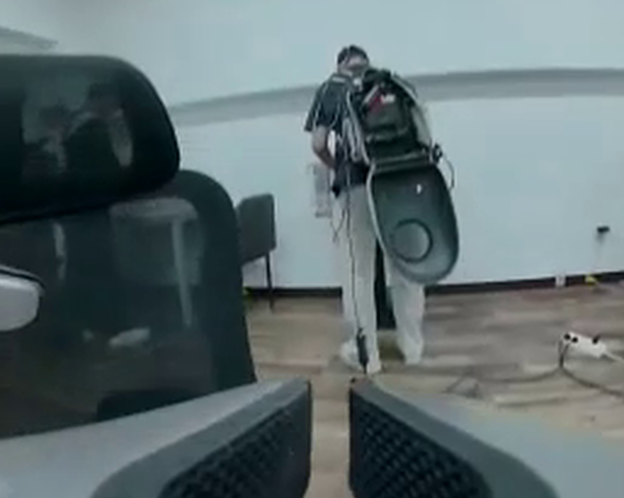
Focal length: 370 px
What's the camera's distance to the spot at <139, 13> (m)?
2.45 metres
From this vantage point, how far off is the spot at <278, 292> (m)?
2.87 metres
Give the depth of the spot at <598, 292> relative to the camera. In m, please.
2.11 metres
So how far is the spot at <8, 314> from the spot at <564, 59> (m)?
2.80 metres
